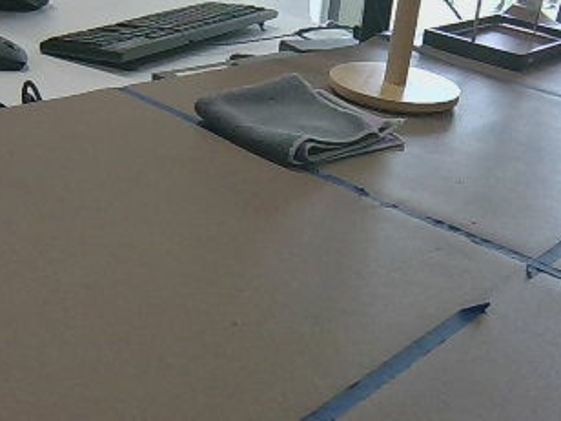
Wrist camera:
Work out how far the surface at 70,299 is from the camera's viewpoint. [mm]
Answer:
417 mm
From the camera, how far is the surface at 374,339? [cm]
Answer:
41 cm
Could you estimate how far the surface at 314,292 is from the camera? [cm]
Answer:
45 cm
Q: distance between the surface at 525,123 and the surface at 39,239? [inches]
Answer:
19 in
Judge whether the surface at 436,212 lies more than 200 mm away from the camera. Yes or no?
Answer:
yes
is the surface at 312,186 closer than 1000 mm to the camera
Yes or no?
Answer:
yes
